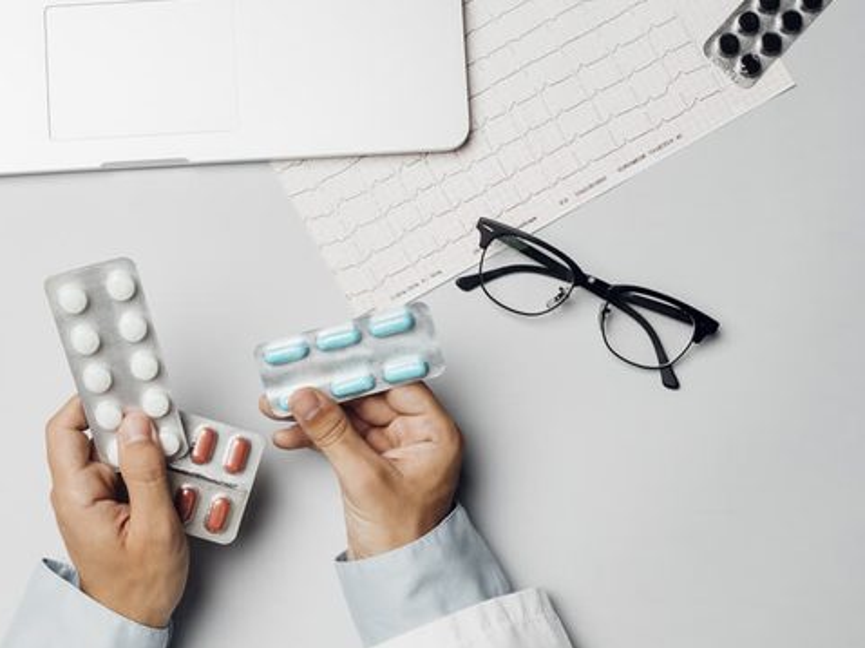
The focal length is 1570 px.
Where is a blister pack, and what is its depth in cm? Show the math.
Pixel: (113, 352)
Edge pixels: (84, 266), (169, 458)
Span in pixels = √((169 − 84)² + (458 − 266)²) = 210 px
Actual span ≈ 9.8 cm
Distance = focal length × actual span / span in pixels = 1570 × 9.8 / 210 = 73.3 cm
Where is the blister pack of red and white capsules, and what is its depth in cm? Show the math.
Pixel: (214, 478)
Edge pixels: (207, 540), (221, 422)
Span in pixels = √((221 − 207)² + (540 − 422)²) = 119 px
Actual span ≈ 5.7 cm
Distance = focal length × actual span / span in pixels = 1570 × 5.7 / 119 = 75.2 cm
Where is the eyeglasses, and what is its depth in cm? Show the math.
Pixel: (560, 277)
Edge pixels: (480, 247), (693, 344)
Span in pixels = √((693 − 480)² + (344 − 247)²) = 234 px
Actual span ≈ 11.8 cm
Distance = focal length × actual span / span in pixels = 1570 × 11.8 / 234 = 79.2 cm
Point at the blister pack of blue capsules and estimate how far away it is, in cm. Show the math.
Pixel: (351, 357)
Edge pixels: (259, 375), (437, 341)
Span in pixels = √((437 − 259)² + (375 − 341)²) = 181 px
Actual span ≈ 8.5 cm
Distance = focal length × actual span / span in pixels = 1570 × 8.5 / 181 = 73.7 cm
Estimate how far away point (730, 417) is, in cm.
79.2
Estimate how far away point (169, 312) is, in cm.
80.0
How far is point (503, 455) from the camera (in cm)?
79.3
